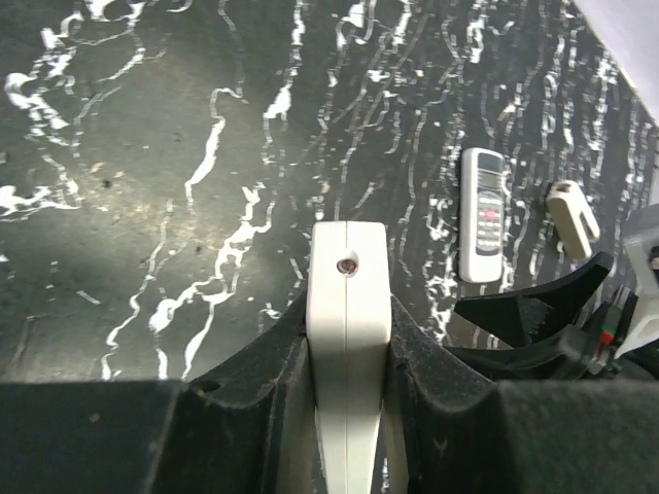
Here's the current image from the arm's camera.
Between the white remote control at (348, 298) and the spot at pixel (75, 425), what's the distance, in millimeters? 80
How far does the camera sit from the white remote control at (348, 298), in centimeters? 10.9
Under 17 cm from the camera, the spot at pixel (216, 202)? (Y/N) N
